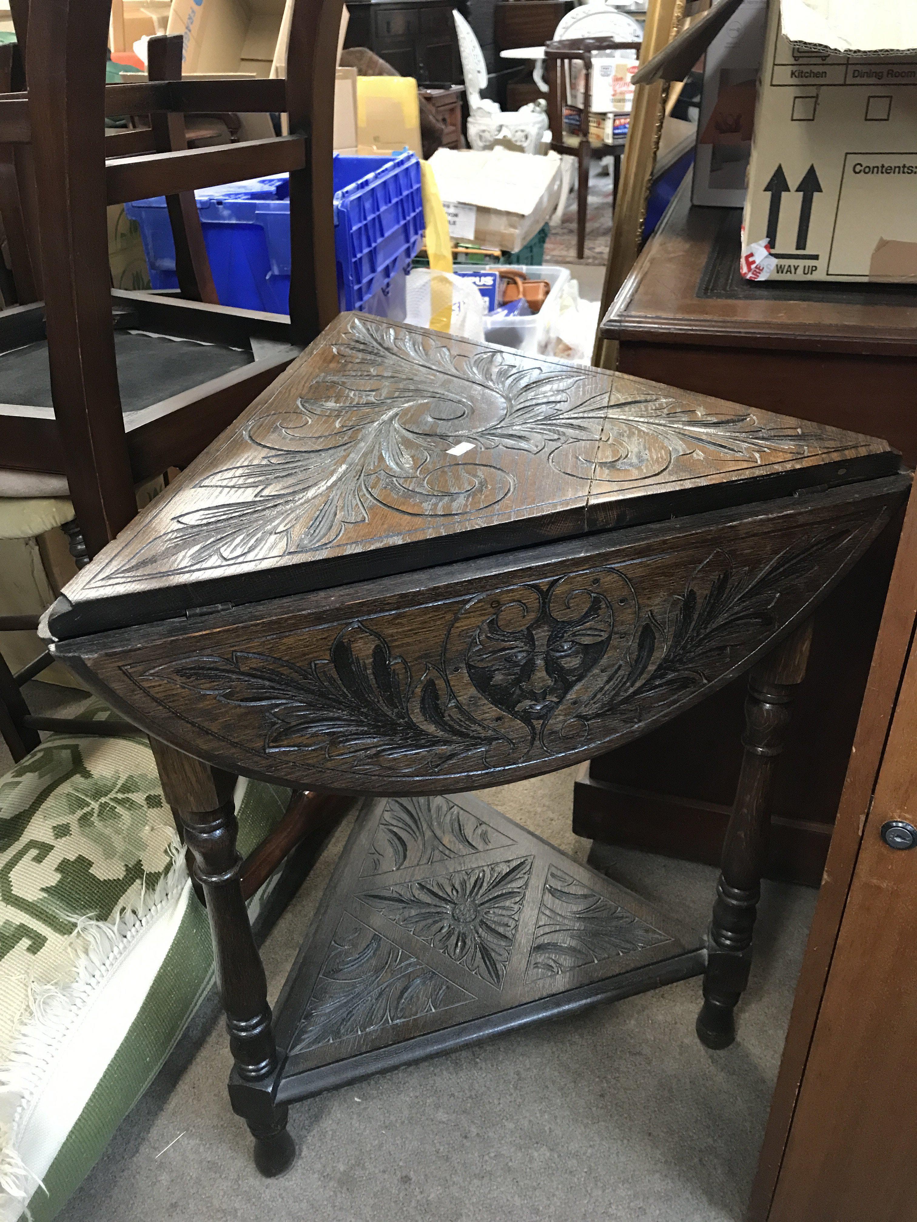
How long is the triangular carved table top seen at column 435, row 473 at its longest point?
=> Approx. 71.6 centimeters
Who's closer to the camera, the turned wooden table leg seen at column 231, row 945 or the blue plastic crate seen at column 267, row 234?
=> The turned wooden table leg
